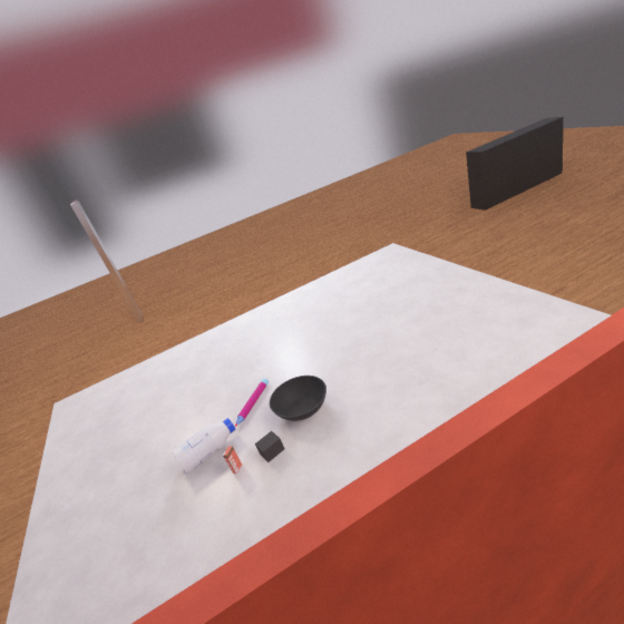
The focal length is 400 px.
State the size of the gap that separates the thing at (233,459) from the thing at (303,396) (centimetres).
10.3
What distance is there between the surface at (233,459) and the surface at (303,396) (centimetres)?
20.4
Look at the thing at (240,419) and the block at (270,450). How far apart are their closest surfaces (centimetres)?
10.0
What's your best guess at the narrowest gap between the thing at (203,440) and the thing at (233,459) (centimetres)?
4.9
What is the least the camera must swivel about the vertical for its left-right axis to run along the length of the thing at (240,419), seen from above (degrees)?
68
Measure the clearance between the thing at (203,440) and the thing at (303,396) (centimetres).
8.0
